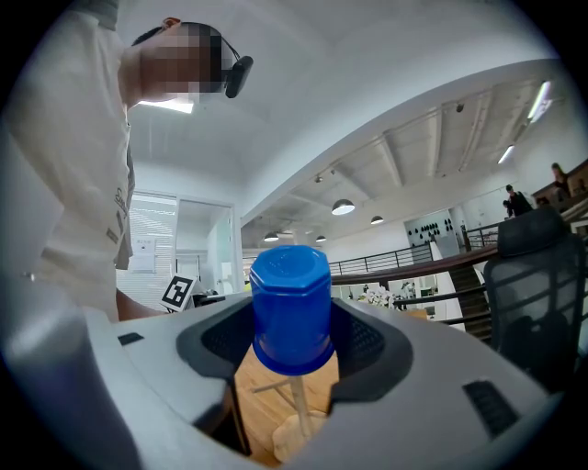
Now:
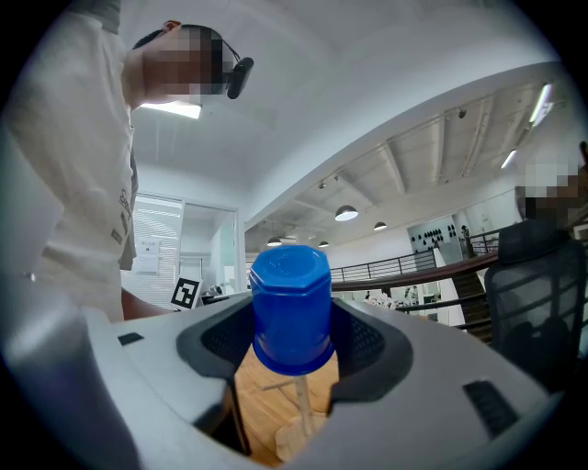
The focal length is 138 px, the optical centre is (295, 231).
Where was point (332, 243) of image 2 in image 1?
[329, 238]
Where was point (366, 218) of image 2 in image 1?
[362, 211]
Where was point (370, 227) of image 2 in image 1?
[367, 221]
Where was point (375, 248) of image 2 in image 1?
[372, 242]
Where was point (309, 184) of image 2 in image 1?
[305, 178]
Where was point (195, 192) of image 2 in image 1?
[190, 188]
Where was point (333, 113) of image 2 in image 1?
[329, 105]
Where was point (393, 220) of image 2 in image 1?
[390, 214]
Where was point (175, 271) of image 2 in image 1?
[171, 269]
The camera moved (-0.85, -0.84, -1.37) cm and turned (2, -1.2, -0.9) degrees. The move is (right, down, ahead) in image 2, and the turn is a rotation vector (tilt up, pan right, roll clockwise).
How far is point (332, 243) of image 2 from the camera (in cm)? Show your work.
Same point in image 1: (329, 238)
Lens distortion: small
Corrected for the turn = (329, 238) rotated by (-2, 1.2, 0.9) degrees = (332, 243)
Shift in x = 332 - 332 = 0 px, too small to triangulate
Depth ≈ 710.2 cm
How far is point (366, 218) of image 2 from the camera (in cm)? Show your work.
Same point in image 1: (362, 211)
Lens distortion: small
Corrected for the turn = (362, 211) rotated by (-2, 1.2, 0.9) degrees = (366, 217)
Shift in y = 217 - 218 = -1 px, too small to triangulate
Depth ≈ 614.6 cm
